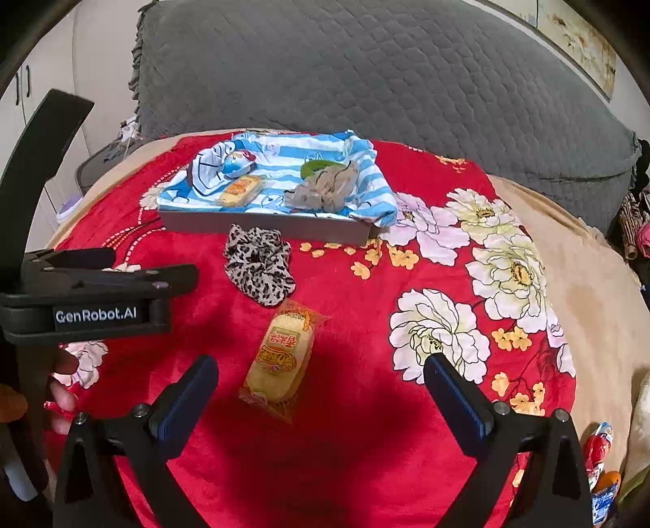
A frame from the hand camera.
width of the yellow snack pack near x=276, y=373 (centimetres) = 4
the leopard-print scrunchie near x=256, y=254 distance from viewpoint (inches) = 10
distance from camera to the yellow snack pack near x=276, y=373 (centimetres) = 18
